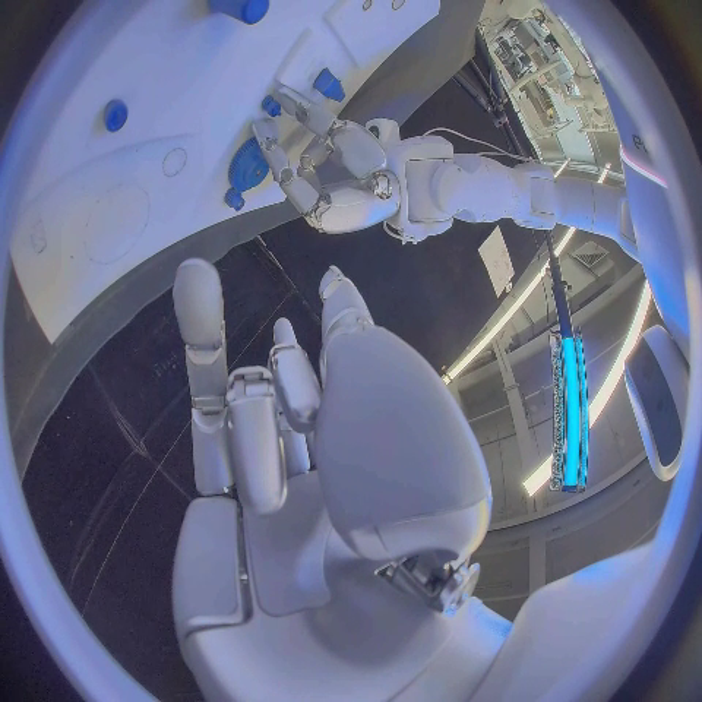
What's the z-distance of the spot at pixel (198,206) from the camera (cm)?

17 centimeters

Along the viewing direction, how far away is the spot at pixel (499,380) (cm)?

249 centimeters

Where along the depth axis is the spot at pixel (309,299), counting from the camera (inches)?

40 inches

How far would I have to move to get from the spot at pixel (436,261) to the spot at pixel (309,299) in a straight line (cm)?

71 centimeters

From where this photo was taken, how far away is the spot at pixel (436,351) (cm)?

113 centimeters

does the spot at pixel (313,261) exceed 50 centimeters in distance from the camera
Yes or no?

Yes

